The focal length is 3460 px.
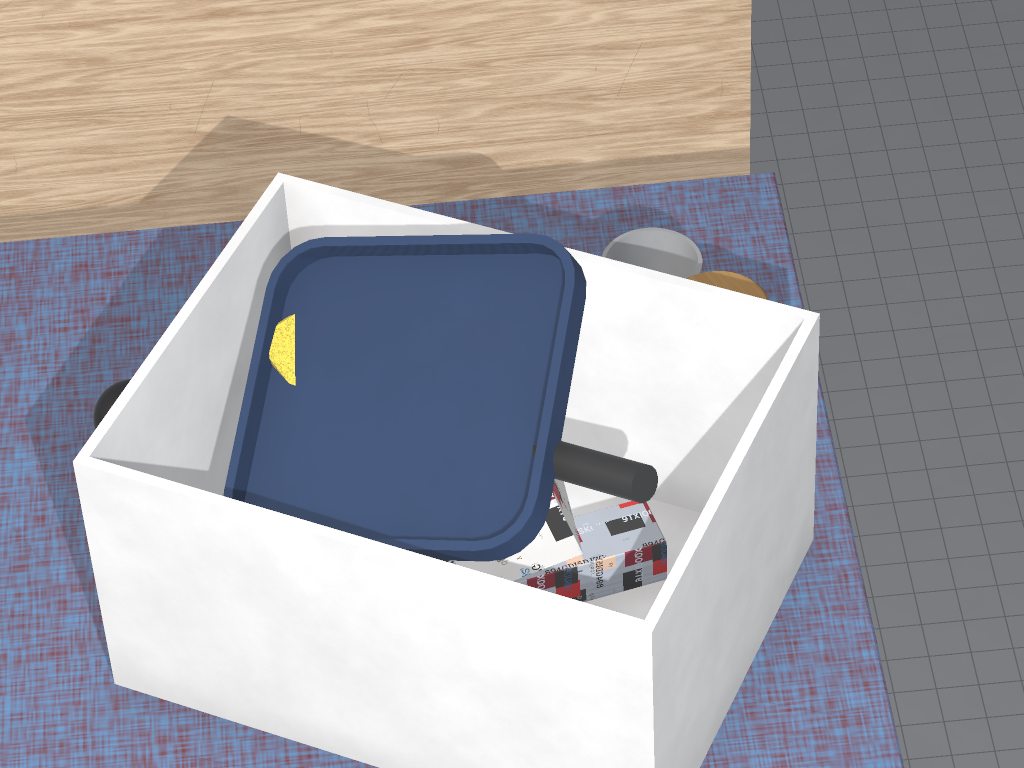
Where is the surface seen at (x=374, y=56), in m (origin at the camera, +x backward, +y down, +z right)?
(-2.877, -0.272, -0.114)

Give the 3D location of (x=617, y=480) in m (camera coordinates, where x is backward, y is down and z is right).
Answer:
(-2.180, 0.061, 0.066)

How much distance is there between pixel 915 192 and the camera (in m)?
4.067

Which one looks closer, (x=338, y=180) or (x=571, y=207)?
(x=571, y=207)

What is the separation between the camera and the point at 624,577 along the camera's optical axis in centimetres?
240.5

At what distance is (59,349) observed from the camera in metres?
2.617

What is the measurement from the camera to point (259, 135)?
9.598 feet

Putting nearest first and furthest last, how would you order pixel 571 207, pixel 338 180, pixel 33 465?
pixel 33 465, pixel 571 207, pixel 338 180

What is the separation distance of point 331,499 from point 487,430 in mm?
116

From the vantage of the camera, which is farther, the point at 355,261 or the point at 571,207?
the point at 571,207

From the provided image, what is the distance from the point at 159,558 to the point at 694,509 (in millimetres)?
416

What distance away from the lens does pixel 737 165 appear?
2997 millimetres

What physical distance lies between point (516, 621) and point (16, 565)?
0.474m

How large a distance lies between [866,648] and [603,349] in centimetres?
27.3

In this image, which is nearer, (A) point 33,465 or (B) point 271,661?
(B) point 271,661

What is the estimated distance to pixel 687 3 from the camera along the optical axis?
2.867 m

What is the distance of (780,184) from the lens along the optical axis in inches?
160.90

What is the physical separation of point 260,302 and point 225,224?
0.970 ft

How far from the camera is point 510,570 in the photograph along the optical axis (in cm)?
232.3

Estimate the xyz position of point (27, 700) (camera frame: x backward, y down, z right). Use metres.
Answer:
(-2.371, 0.217, -0.332)

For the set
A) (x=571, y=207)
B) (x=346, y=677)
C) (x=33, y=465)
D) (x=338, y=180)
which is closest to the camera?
(x=346, y=677)

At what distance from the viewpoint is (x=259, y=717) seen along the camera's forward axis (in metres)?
2.335

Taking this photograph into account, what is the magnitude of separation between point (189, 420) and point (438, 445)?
0.655ft
